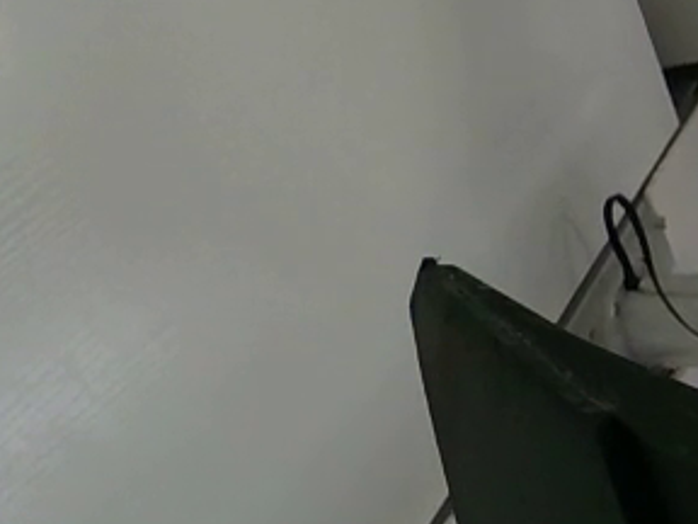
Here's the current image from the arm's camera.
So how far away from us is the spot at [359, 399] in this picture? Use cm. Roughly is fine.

The depth is 50 centimetres.

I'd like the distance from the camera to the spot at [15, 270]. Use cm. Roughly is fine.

That's 35 centimetres.

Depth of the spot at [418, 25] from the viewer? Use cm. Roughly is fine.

57 centimetres.

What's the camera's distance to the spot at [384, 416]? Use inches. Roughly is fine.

20 inches, roughly.

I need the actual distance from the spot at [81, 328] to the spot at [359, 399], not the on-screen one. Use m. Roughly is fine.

My estimate is 0.18 metres.

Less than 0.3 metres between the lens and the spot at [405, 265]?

No.

